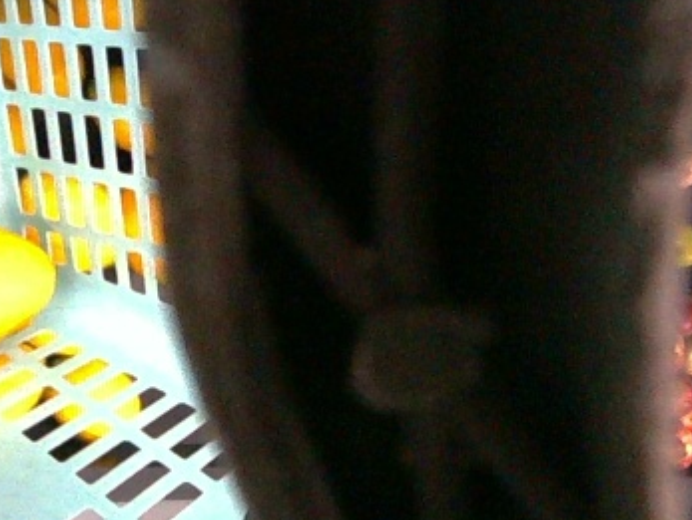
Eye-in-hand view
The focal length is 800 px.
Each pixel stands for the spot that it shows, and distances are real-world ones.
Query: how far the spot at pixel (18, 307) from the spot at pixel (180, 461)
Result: ~105 millimeters
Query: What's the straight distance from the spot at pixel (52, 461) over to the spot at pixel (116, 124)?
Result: ~124 millimeters
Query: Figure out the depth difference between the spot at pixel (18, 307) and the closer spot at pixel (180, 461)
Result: ~49 millimeters
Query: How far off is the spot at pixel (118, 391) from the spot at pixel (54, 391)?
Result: ~25 millimeters
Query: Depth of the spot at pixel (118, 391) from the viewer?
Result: ~299 millimeters
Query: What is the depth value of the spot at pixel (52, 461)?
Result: ~264 millimeters
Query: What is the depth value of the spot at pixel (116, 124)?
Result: ~292 millimeters
